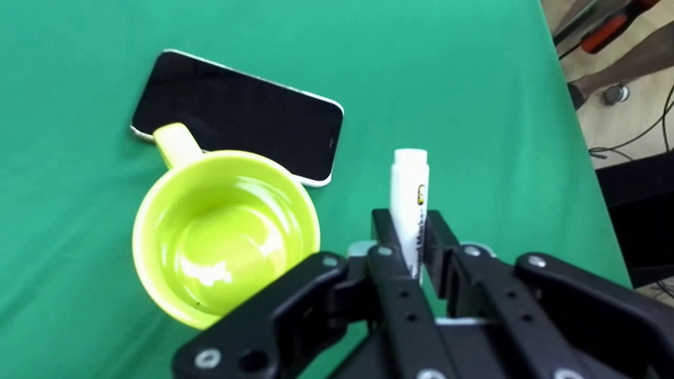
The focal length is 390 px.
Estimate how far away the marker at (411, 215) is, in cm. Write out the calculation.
Physical span: about 1.4 cm
Edges: (391, 214), (426, 216)
Apparent span = sqrt((426 - 391)^2 + (216 - 214)^2) = 35 px
Distance = focal length * physical span / apparent span = 390 * 1.4 / 35 = 15.6 cm
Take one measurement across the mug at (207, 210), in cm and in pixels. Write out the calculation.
Physical span: about 7.9 cm
Edges: (134, 261), (276, 163)
Apparent span = sqrt((276 - 134)^2 + (261 - 163)^2) = 173 px
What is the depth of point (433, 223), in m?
0.153
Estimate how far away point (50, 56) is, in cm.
27.7
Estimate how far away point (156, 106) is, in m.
0.281
